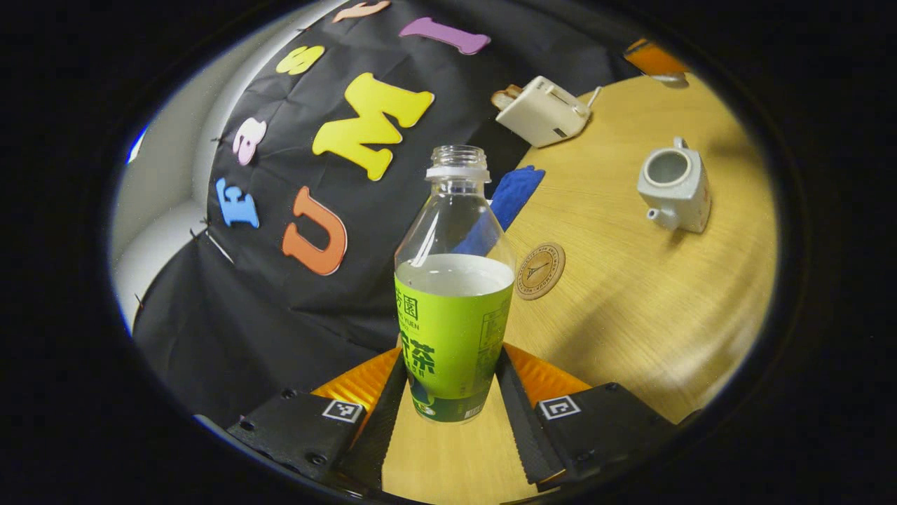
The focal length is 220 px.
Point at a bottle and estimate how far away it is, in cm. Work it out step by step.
Position in the image: (456, 258)
Edges: (395, 284), (512, 284)
Span in pixels = 512 - 395 = 117 px
True span ≈ 5.2 cm
Depth = focal length · true span / span in pixels = 220 · 5.2 / 117 = 9.8 cm
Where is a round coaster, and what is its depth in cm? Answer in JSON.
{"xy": [540, 271], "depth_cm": 31.8}
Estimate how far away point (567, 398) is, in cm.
6.2
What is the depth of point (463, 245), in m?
0.092
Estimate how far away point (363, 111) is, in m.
0.473
